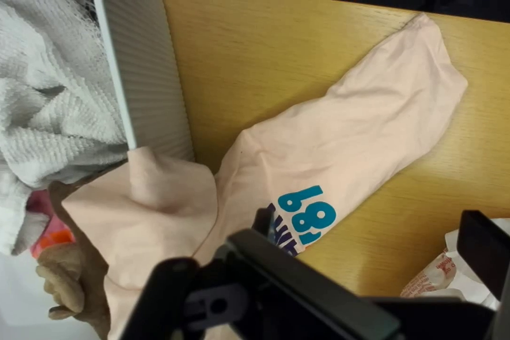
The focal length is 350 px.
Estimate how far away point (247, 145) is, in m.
0.37
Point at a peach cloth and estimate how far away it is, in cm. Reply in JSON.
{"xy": [329, 149], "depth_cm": 36.9}
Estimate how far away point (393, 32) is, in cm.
36.7
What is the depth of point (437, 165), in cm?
40.0
